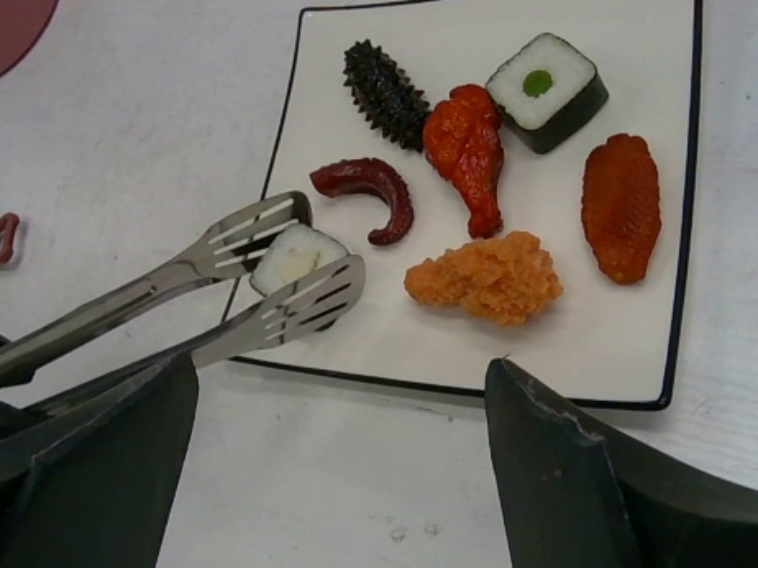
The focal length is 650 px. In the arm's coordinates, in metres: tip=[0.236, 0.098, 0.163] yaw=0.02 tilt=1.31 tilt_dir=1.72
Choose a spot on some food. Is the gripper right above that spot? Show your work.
Food: pixel (547, 89)
Where the gripper would land: (495, 461)
Offset right in the image ≈ 0.043 m
Offset up in the image ≈ 0.158 m
Image right, in the arm's axes = (cos(yaw), sin(yaw)) = (cos(0.02), sin(0.02)) = (1.000, 0.020)
Image up, in the arm's axes = (-sin(yaw), cos(yaw)) = (-0.020, 1.000)
Move = offset right × image right + offset up × image up = 0.043 × (1.000, 0.020) + 0.158 × (-0.020, 1.000) = (0.040, 0.159) m
Goal = tip + move = (0.236, 0.098) + (0.040, 0.159) = (0.276, 0.257) m
Length of the move = √(0.040² + 0.159²) = 0.164 m
Lined up (within 0.02 m)? 0.164 ≥ 0.02, so no
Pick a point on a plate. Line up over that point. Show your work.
Plate: pixel (601, 347)
Where the gripper would land: (495, 461)
Offset right in the image ≈ 0.050 m
Offset up in the image ≈ 0.041 m
Image right, in the arm's axes = (cos(yaw), sin(yaw)) = (cos(0.02), sin(0.02)) = (1.000, 0.020)
Image up, in the arm's axes = (-sin(yaw), cos(yaw)) = (-0.020, 1.000)
Move = offset right × image right + offset up × image up = 0.050 × (1.000, 0.020) + 0.041 × (-0.020, 1.000) = (0.049, 0.042) m
Goal = tip + move = (0.236, 0.098) + (0.049, 0.042) = (0.285, 0.140) m
Length of the move = √(0.049² + 0.042²) = 0.065 m
Lined up to begin with (within 0.02 m)? 0.065 ≥ 0.02, so no
